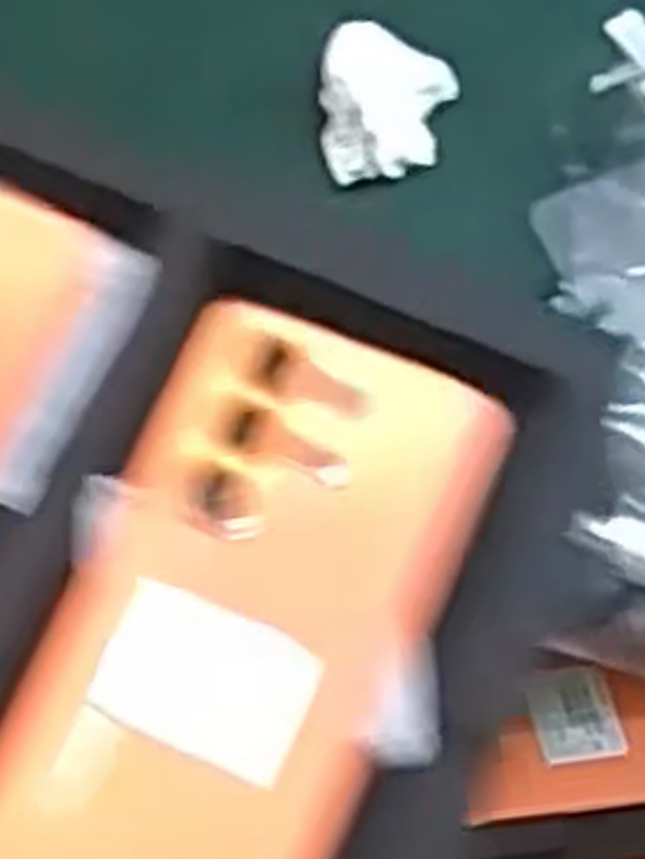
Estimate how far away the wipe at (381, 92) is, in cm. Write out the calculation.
Edges: (353, 19), (353, 186)
True size ≈ 6.0 cm
Size in the image = 186 - 19 = 167 px
Focal length ≈ 1580 px
Distance from the camera = focal length × true size / size in the image = 1580 × 6.0 / 167 = 56.8 cm
